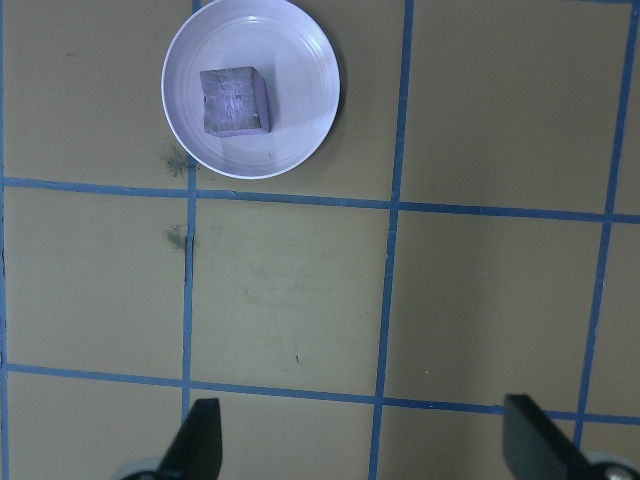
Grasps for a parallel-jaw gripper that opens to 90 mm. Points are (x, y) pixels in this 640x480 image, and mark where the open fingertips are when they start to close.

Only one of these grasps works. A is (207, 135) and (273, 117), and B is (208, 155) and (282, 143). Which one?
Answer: A

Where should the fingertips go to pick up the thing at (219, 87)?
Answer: [[199, 105], [274, 92]]

